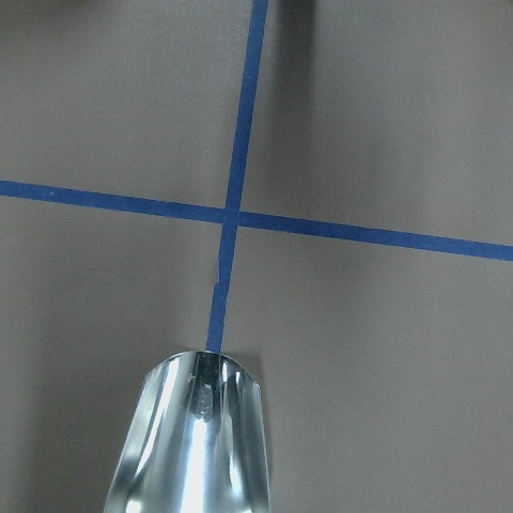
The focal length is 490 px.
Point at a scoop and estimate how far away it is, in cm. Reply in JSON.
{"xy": [192, 459], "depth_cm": 29.8}
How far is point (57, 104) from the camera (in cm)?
32.6
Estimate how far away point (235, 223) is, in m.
0.329
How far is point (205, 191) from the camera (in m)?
0.328
